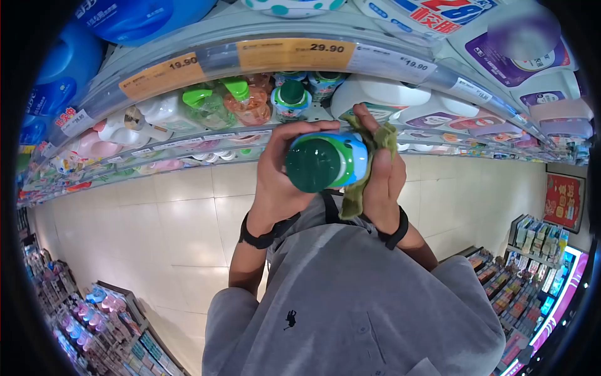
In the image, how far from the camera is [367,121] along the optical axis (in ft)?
0.646

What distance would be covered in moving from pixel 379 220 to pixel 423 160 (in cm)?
181.2

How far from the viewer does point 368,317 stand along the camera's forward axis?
7.57 inches

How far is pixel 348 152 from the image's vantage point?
16.5 cm

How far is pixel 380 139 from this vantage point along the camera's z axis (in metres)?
0.192

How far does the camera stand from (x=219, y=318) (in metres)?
0.220

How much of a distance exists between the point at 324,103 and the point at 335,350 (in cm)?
52.4

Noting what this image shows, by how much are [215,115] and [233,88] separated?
11.9cm

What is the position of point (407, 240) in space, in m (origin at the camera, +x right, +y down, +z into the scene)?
(0.175, 0.089, 0.305)

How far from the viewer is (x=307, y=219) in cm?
43.3

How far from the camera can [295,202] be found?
21.8cm

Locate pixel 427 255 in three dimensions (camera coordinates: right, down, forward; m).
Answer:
(0.234, 0.128, 0.314)

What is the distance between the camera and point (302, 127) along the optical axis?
18.2cm

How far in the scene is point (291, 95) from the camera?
0.330 meters

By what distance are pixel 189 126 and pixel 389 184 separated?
1.457ft

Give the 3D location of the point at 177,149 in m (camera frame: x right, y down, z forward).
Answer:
(-0.650, -0.203, 0.767)
